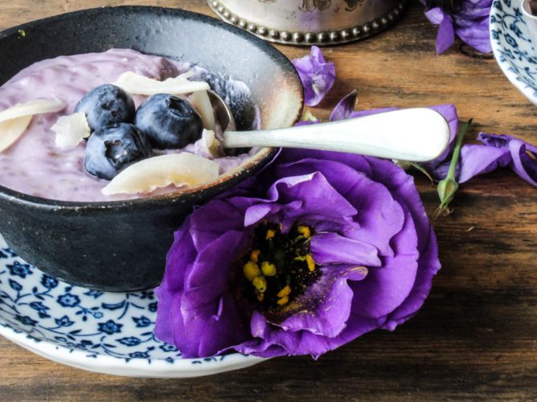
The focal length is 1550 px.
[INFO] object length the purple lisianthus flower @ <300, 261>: 10 centimeters.
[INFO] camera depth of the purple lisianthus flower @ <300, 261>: 53 centimeters.
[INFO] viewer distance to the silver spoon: 53 centimeters.
